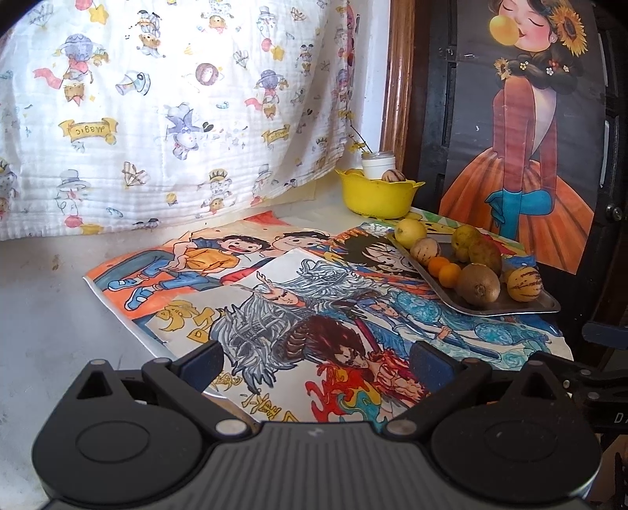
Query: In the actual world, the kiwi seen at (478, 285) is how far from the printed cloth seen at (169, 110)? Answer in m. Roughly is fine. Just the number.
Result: 0.42
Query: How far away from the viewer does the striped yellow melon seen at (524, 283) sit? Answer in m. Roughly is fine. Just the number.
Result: 0.31
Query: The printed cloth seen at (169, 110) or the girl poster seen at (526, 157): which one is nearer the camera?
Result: printed cloth
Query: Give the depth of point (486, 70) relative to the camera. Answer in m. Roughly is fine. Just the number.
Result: 0.68
